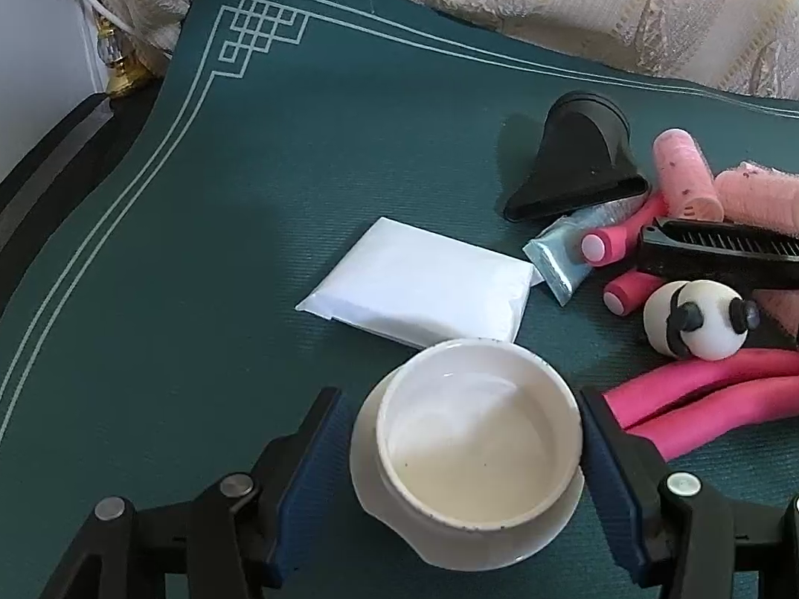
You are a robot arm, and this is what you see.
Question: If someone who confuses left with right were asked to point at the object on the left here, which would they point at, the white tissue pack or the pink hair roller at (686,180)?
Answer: The pink hair roller

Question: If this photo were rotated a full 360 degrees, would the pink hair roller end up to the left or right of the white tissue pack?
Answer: Right

